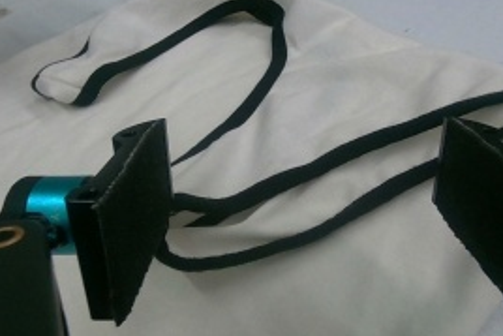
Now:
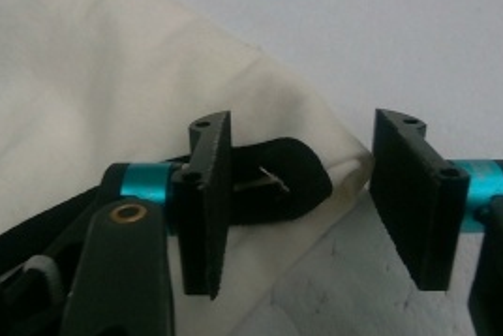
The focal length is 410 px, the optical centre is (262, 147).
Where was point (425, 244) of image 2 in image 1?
on the gripper
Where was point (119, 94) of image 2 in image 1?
[407, 114]
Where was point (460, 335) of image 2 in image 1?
out of view
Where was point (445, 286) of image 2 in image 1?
on the gripper
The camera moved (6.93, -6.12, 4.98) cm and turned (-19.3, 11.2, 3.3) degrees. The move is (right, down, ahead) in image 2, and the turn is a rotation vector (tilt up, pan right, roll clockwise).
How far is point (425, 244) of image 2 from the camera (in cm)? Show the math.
Same point in image 1: it moves with the camera, so can't triangulate
Depth ~ 7.2 cm
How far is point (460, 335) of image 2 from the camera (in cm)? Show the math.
Same point in image 1: out of view, so can't triangulate
Depth ~ 9.2 cm
